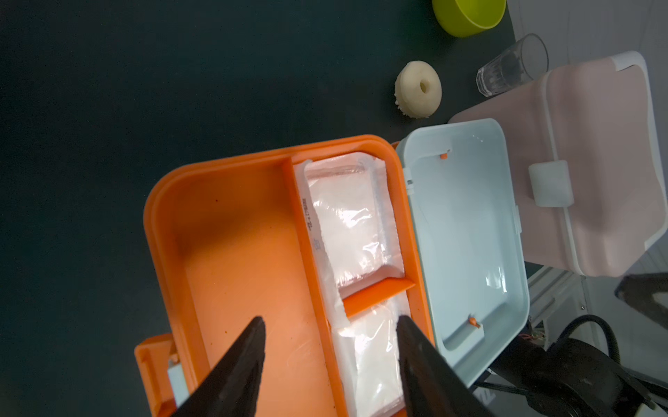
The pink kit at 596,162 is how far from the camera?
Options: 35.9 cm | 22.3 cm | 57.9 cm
22.3 cm

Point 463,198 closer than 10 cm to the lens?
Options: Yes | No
No

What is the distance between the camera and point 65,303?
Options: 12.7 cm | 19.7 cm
19.7 cm

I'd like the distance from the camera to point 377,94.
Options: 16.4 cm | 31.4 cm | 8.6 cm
31.4 cm

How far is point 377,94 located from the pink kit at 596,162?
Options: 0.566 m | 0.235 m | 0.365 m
0.235 m

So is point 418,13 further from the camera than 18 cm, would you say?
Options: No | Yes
Yes

